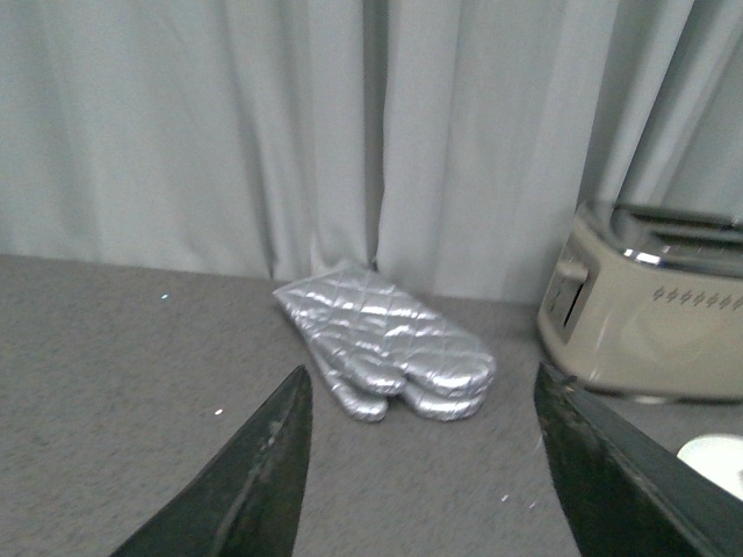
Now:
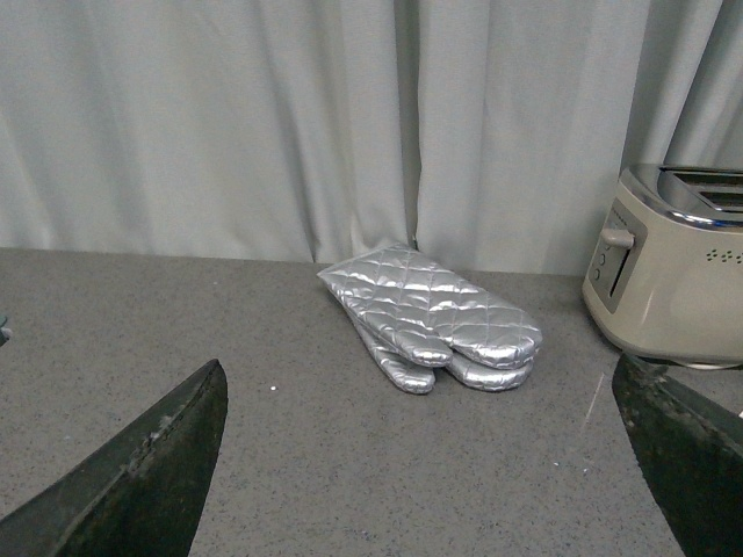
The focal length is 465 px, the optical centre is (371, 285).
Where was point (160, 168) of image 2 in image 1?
[112, 173]
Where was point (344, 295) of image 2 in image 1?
[299, 316]
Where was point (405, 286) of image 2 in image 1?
[362, 308]
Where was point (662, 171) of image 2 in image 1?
[615, 209]
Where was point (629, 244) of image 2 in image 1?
[583, 277]
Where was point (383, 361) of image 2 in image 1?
[335, 387]
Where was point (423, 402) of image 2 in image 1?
[374, 430]
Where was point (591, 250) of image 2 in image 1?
[547, 280]
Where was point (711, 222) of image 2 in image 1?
[658, 261]
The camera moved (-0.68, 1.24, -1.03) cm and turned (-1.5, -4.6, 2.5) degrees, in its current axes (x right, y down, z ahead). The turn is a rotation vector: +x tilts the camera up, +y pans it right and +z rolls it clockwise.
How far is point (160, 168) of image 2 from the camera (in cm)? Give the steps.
In image 1: (112, 173)
Lens distortion: small
Without the rotation = (112, 173) rotated by (1.5, 4.6, -2.5) degrees = (153, 175)
Shift in x = 153 - 160 = -7 px, too small to triangulate
Depth by eye ≈ 64.0 cm
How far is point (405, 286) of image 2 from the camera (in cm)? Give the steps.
In image 1: (362, 308)
Lens distortion: small
Without the rotation = (362, 308) rotated by (1.5, 4.6, -2.5) degrees = (400, 295)
Shift in y = 295 - 286 = 9 px, too small to triangulate
Depth by eye ≈ 59.6 cm
